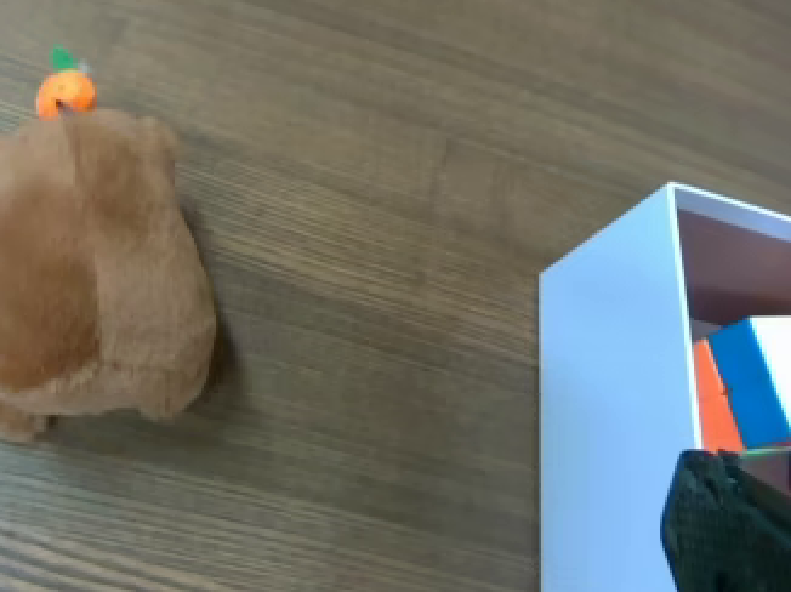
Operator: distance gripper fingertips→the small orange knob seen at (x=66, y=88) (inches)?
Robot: 8.7 in.
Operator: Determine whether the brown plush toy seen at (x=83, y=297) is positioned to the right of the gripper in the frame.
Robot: No.
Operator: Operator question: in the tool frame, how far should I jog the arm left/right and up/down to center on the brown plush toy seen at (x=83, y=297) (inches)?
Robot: 2.3 in to the left, 1.8 in down.
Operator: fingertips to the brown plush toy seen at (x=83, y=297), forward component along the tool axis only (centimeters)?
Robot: 11.4 cm.
